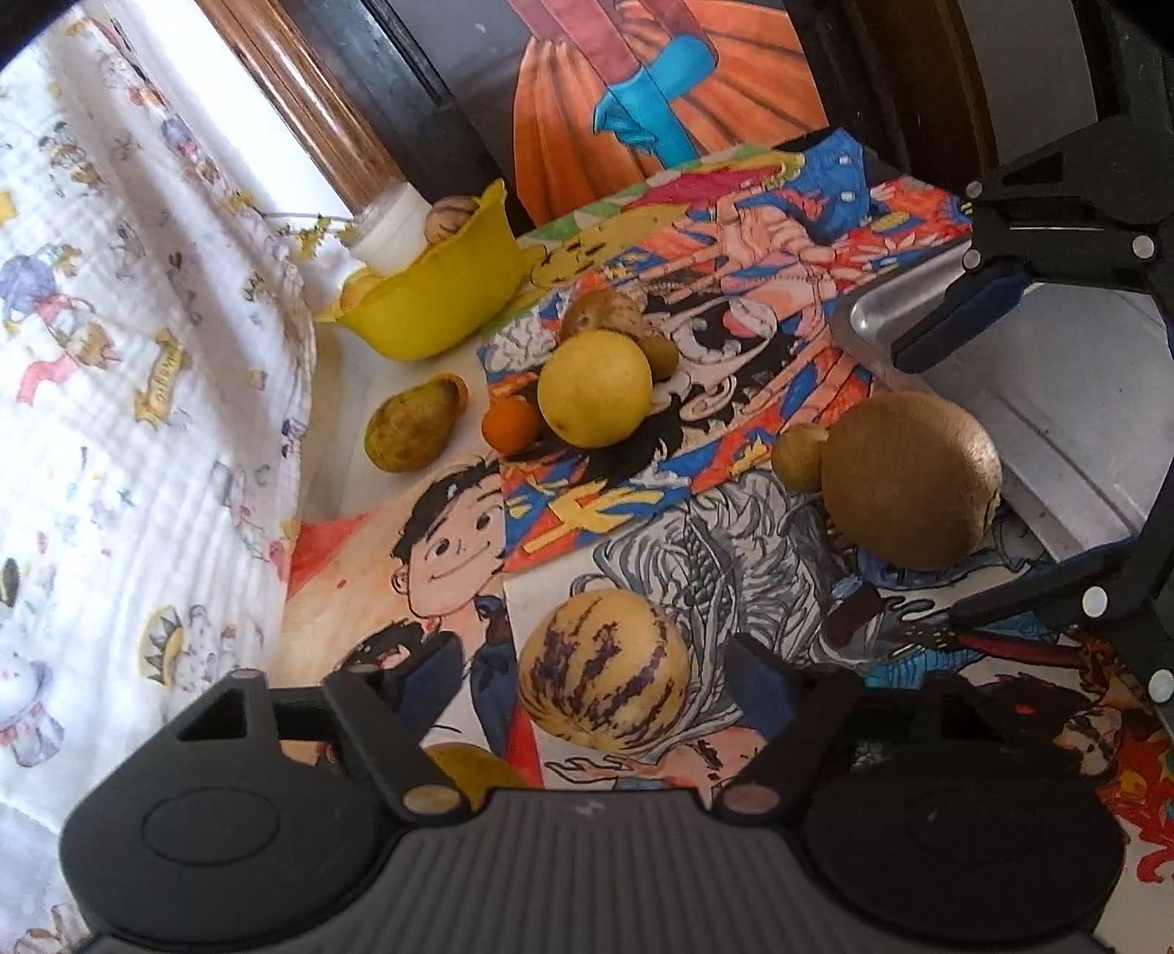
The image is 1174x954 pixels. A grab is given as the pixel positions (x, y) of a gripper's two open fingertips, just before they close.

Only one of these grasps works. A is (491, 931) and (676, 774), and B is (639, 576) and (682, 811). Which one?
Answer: B

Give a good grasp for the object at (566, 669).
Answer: [[537, 768], [704, 609]]

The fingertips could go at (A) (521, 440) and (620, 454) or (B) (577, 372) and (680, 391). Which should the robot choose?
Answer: B

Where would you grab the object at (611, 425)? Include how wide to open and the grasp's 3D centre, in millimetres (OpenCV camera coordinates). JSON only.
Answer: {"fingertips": [[534, 454], [675, 352]], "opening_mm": 88, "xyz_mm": [7, -53, 265]}

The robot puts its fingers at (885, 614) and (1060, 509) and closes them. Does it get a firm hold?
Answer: No

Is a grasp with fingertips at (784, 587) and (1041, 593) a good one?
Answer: No

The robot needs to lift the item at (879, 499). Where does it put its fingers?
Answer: [[795, 511], [1029, 503]]

